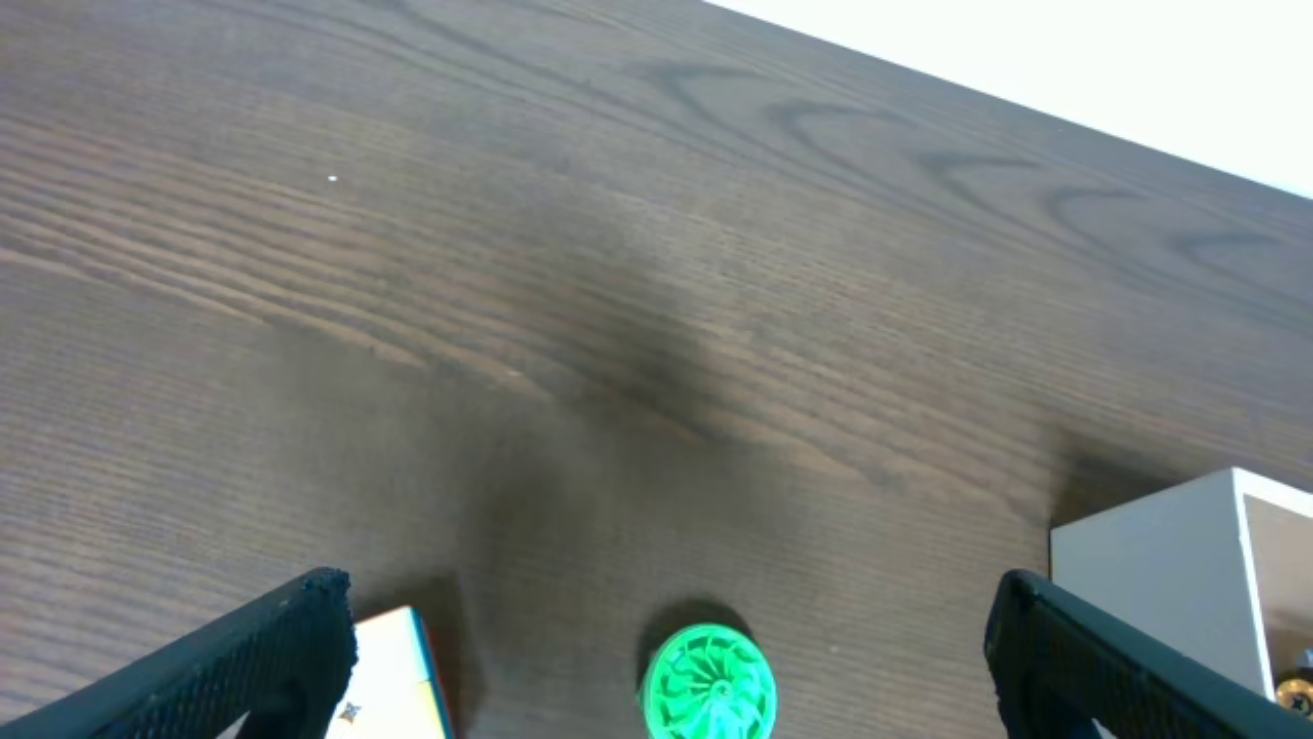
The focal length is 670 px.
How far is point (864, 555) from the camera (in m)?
0.320
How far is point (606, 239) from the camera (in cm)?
37.5
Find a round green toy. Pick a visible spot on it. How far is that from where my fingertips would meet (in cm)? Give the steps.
Where the fingertips would meet: at (656, 606), depth ≈ 9.5 cm
Round green toy: at (708, 684), depth ≈ 25.3 cm
Ahead = object depth - fingertip depth = 25.3 - 9.5 = 15.8 cm
Right of the fingertips ≈ 1.8 cm
Down from the fingertips ≈ 8.6 cm
Total distance = √(ahead² + right² + down²) = √(15.8² + 1.8² + 8.6²) = 18.1 cm
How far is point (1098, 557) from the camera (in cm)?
31.0
